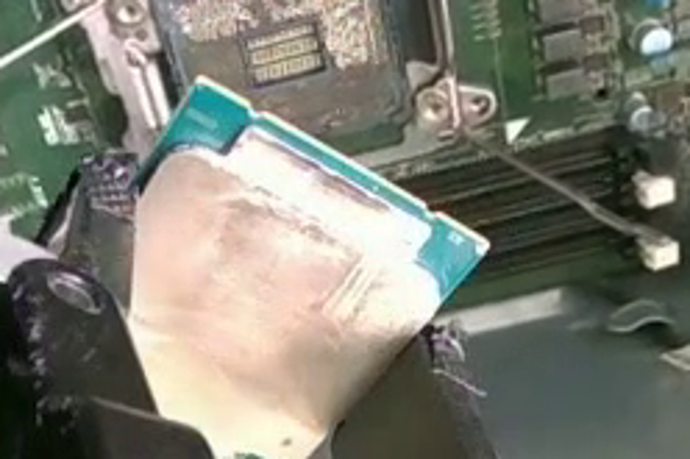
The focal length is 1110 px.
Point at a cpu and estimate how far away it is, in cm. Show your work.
Position in the image: (276, 304)
Opposite edges: (135, 208), (383, 368)
Size in the image = √((383 − 135)² + (368 − 208)²) = 295 px
True size ≈ 4.1 cm
Depth = focal length × true size ÷ size in the image = 1110 × 4.1 ÷ 295 = 15.4 cm
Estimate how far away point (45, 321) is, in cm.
10.7
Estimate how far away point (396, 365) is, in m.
0.151
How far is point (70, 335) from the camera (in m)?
0.106
